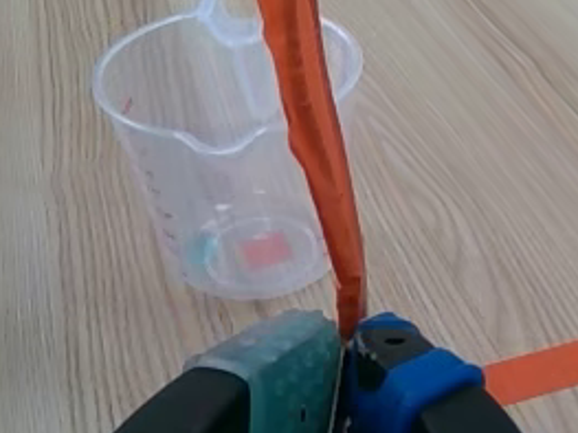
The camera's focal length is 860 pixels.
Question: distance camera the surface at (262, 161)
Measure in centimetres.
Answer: around 31.9 centimetres

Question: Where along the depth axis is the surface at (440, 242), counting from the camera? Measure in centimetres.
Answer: around 37.4 centimetres

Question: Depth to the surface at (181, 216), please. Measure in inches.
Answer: around 13.3 inches

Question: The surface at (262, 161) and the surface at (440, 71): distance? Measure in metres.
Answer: around 0.203 metres

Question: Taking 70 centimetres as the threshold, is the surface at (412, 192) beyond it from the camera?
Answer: no

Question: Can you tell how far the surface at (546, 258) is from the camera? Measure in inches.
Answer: around 14.1 inches

